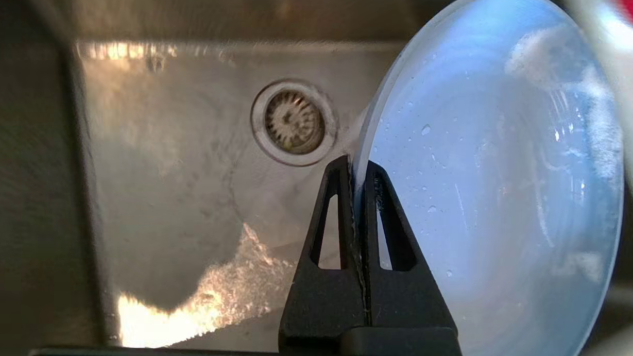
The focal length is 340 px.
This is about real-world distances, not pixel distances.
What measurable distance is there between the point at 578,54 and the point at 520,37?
0.04 m

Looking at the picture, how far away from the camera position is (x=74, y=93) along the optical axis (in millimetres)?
342

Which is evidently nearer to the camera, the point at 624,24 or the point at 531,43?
the point at 531,43

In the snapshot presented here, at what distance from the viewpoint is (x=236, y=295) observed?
366mm

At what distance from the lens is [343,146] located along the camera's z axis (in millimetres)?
453

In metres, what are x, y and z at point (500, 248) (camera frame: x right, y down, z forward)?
(0.109, 0.041, 0.193)

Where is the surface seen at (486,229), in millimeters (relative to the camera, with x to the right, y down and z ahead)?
(98, 30, 188)

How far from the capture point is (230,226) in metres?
0.38

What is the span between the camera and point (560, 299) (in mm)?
190

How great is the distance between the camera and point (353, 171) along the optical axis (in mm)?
123

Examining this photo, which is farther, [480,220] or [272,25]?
[272,25]

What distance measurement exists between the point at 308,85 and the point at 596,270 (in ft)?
1.19

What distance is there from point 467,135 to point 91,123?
1.204 feet

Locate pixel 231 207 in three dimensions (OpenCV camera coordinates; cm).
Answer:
(-9.8, 3.4, 38.5)

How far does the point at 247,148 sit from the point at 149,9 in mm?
172

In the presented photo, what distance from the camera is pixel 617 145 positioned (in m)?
0.19

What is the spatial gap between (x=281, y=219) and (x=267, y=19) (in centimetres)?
23.3

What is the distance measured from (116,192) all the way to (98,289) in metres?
0.10

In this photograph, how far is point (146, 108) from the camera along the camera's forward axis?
37.3cm

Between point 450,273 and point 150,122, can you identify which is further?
point 150,122

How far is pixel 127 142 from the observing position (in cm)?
36.0
